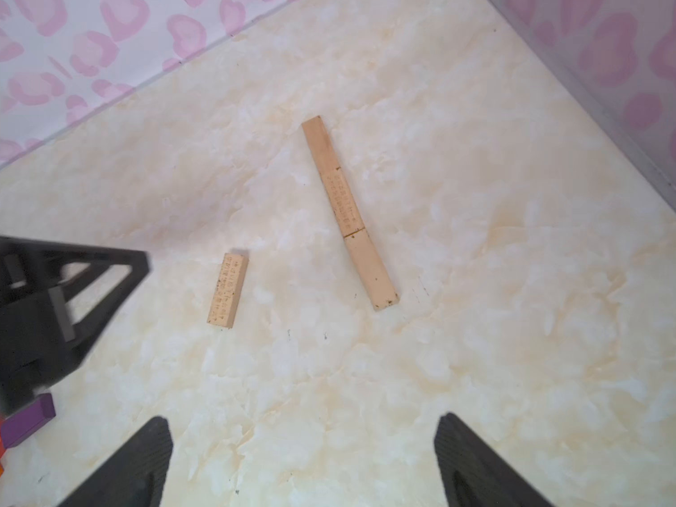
**My fingers vs the single printed wood block: how far apart, left to right? Reply in plain English.**
Seen from the wrist camera, the single printed wood block is offset from the fingertips by 78 mm to the left.

**How much more forward travel do the fingers need to be level with the single printed wood block? Reply in plain English.**
For the fingertips to be even with the single printed wood block, the arm must advance 217 mm.

